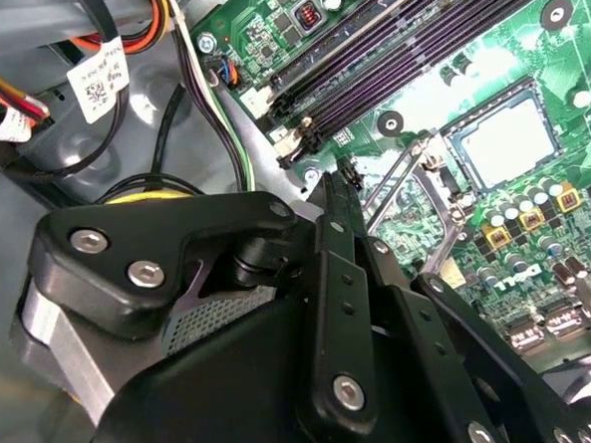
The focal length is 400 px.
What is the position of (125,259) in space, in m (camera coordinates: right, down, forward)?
(-0.031, 0.007, 0.073)

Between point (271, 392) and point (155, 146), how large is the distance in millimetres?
158

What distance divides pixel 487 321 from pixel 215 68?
0.211m

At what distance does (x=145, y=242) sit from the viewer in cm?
7.9

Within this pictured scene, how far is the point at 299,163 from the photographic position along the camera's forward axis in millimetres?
189

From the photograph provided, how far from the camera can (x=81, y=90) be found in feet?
0.300

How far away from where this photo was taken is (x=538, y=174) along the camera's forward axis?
0.617ft

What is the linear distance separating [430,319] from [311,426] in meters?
0.045

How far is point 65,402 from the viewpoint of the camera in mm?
155

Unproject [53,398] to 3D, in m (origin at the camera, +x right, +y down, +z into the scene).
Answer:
(-0.094, 0.069, 0.154)

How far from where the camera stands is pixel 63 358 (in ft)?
0.239

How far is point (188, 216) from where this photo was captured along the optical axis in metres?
0.093

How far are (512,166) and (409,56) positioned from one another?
0.072 m

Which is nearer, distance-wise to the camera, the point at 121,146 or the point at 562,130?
the point at 562,130

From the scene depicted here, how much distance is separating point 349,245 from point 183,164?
0.388 ft

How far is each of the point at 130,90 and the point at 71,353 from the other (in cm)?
14.4

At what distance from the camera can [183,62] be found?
0.156 metres

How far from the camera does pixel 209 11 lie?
0.161 m

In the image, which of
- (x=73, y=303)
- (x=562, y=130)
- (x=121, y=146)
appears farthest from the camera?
(x=121, y=146)

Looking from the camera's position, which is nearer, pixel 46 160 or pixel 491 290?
pixel 46 160

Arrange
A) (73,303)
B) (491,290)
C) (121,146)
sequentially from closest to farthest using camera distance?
(73,303) → (121,146) → (491,290)

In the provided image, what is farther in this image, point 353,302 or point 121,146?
point 121,146

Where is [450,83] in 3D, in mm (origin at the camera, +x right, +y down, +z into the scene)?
(67, -59, 167)
